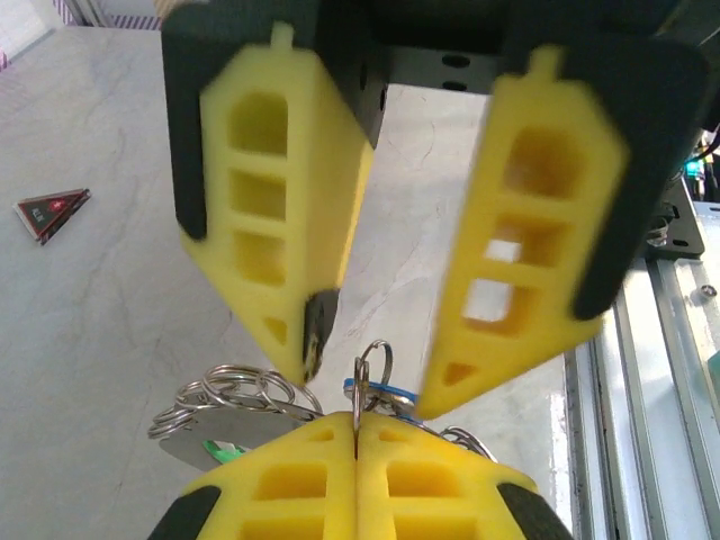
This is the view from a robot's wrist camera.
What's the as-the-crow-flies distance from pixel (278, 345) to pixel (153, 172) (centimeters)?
41.5
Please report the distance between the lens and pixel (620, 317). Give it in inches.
12.2
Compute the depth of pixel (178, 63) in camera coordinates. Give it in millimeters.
69
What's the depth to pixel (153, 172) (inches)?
17.3
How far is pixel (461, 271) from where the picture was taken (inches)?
2.8
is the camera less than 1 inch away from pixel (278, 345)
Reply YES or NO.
NO
